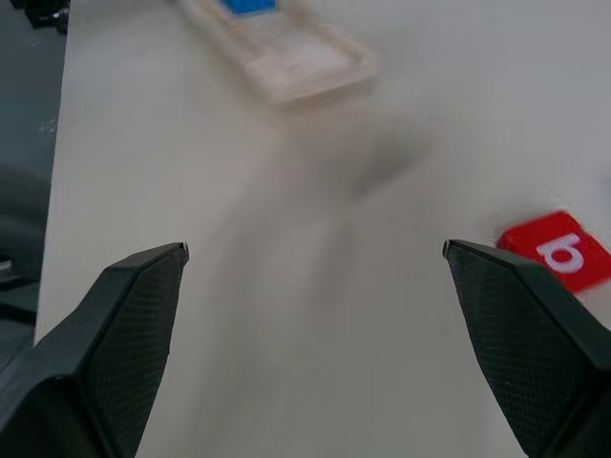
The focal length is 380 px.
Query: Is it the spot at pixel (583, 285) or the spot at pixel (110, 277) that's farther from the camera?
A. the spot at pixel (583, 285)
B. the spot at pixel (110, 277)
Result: A
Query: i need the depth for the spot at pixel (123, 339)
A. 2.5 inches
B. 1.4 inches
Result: A
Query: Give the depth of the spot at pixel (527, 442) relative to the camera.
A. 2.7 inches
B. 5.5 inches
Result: A
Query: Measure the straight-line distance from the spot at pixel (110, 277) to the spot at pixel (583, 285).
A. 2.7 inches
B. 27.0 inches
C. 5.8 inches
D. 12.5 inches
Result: C
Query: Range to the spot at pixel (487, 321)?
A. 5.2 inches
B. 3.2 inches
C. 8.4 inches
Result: B
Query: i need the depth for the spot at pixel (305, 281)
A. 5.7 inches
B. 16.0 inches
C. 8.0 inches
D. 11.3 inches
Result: A
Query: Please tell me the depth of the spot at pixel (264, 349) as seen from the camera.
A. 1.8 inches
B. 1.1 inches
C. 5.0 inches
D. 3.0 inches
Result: C
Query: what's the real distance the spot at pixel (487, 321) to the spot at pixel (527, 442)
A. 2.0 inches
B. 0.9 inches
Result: B
